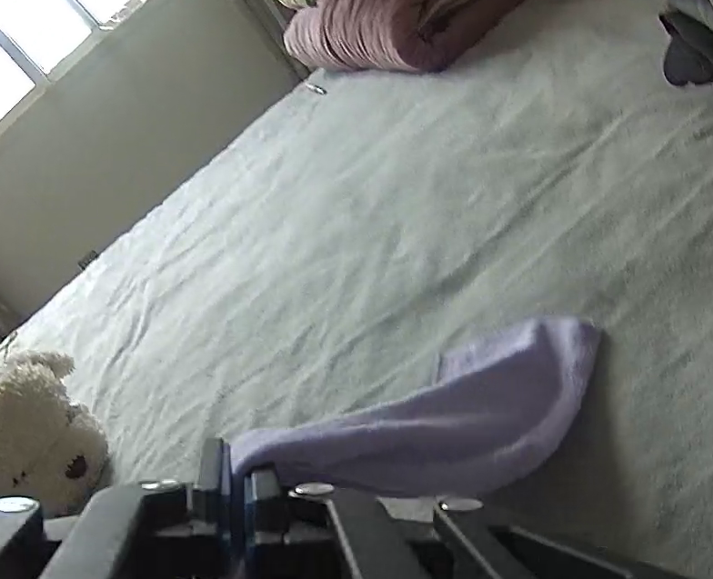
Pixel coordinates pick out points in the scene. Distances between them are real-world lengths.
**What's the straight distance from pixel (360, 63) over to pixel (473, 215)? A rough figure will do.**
Approx. 65 centimeters

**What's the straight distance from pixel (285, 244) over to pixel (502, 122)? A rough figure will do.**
Approx. 25 centimeters

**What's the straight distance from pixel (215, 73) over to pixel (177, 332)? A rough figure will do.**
Approx. 187 centimeters

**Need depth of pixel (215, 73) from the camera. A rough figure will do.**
Approx. 232 centimeters

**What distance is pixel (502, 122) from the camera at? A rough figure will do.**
Approx. 54 centimeters

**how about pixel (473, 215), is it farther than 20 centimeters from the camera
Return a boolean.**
True

